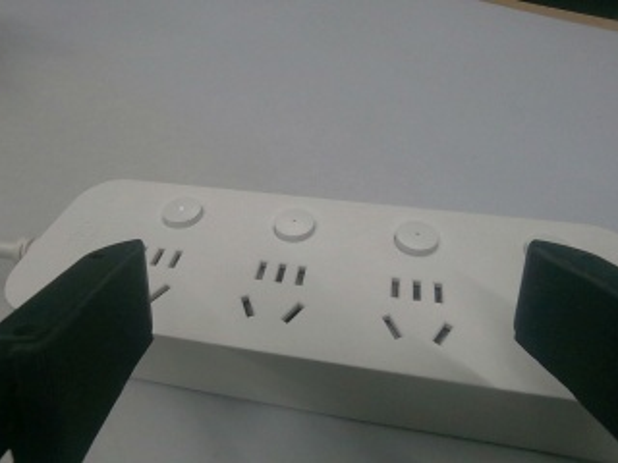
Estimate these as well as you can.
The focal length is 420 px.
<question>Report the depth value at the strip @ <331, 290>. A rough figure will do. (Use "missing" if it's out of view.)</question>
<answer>Around 13 cm.</answer>
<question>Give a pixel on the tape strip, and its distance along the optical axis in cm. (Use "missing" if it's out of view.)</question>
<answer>missing</answer>
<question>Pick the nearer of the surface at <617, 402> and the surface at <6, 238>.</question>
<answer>That would be the surface at <617, 402>.</answer>
